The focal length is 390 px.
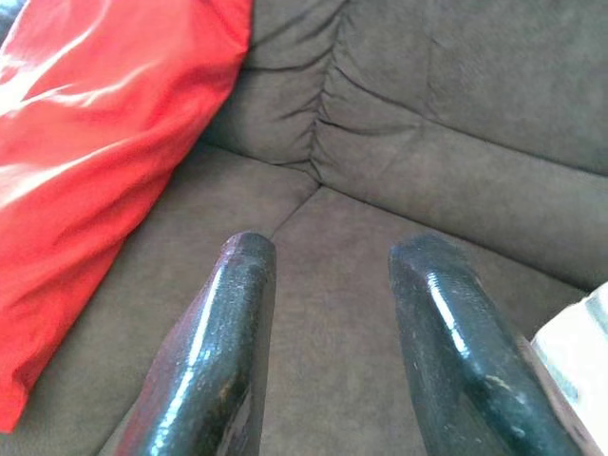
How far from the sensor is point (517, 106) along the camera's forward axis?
0.404 metres

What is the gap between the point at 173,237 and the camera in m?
0.470

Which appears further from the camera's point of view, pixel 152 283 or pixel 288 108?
pixel 288 108

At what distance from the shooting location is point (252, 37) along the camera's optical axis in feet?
1.713

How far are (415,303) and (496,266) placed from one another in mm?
436

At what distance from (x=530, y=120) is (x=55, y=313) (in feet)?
1.686

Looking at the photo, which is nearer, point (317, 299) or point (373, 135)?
point (317, 299)

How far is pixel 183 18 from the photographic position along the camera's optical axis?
0.477 m

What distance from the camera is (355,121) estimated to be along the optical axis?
1.679 ft

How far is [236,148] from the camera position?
0.600 m

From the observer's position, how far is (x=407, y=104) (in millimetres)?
465

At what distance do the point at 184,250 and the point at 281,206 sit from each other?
0.146 meters

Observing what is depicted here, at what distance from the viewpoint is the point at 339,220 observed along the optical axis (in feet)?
1.683

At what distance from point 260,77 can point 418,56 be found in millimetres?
218

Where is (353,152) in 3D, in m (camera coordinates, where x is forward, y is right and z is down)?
(0.529, 0.064, -0.100)

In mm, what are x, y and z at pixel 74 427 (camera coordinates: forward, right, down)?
(348, -211, 183)

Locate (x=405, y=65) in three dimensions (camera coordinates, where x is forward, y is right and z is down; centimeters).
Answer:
(44.9, 11.4, -18.7)

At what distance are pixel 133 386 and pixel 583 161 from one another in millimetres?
506

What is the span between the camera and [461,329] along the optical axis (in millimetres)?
60

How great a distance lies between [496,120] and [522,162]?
0.179ft

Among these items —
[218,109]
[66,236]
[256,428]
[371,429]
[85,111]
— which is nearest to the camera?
[256,428]

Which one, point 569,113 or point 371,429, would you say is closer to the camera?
point 371,429

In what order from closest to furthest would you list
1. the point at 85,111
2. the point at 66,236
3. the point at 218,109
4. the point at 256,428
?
the point at 256,428, the point at 66,236, the point at 85,111, the point at 218,109
